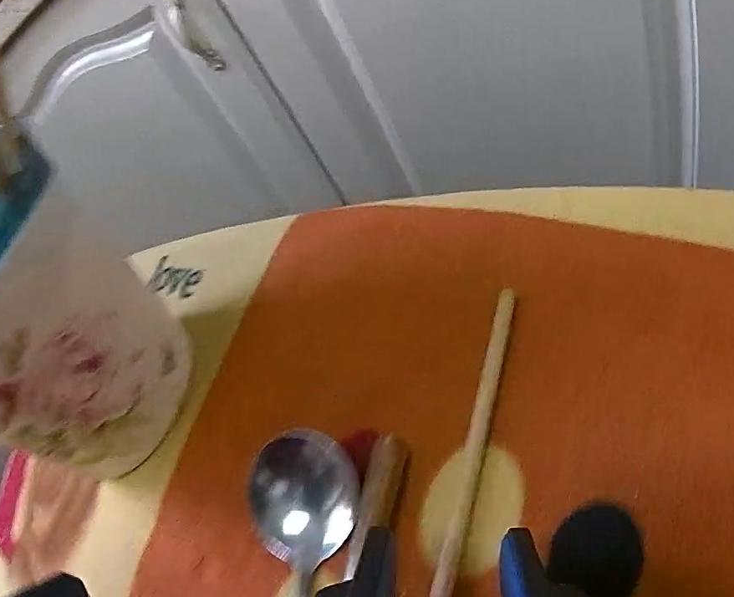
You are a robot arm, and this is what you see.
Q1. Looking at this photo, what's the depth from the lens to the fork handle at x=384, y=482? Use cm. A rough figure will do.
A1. ~15 cm

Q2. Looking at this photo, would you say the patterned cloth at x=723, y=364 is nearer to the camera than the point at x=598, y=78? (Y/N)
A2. Y

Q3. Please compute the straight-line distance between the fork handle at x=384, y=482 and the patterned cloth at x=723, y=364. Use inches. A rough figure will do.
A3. ~4 in

